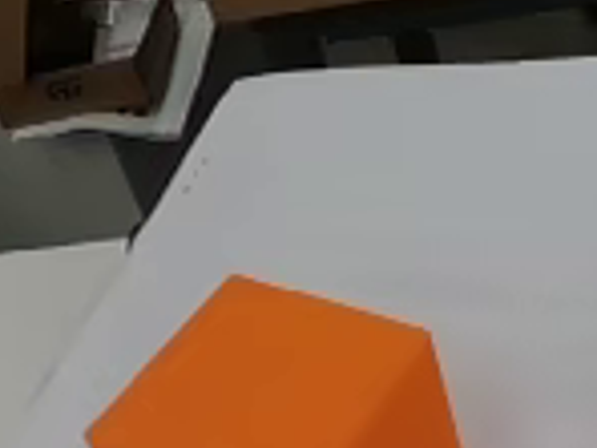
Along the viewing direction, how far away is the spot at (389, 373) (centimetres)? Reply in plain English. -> It's roughly 22.7 centimeters from the lens.
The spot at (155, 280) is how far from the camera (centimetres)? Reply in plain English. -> It's 35.1 centimeters away.
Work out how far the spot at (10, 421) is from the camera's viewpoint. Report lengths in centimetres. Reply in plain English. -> It's 58.0 centimeters away.
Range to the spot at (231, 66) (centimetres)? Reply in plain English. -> 156.2 centimeters, roughly.
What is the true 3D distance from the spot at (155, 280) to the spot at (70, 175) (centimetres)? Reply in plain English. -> Estimated: 124.7 centimeters.
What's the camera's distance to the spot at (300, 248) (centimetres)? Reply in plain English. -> The spot at (300, 248) sits about 34.5 centimeters away.
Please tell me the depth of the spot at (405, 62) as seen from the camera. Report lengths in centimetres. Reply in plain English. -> Somewhere near 177.9 centimeters.
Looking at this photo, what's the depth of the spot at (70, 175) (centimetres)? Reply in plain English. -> Maybe 157.0 centimeters.
